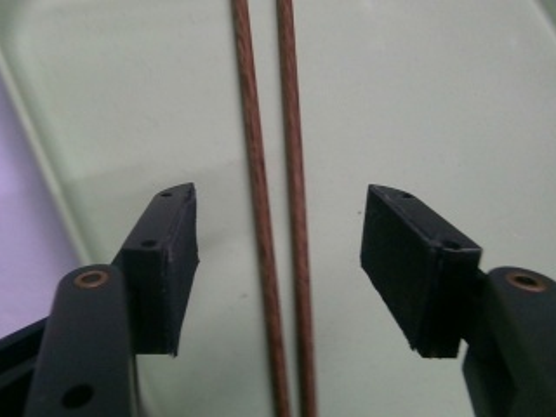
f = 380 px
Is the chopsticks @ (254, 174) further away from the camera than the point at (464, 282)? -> Yep.
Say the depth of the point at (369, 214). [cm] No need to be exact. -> 10cm.
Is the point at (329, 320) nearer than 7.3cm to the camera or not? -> Nope.
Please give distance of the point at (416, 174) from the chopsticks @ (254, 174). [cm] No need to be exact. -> 9cm.
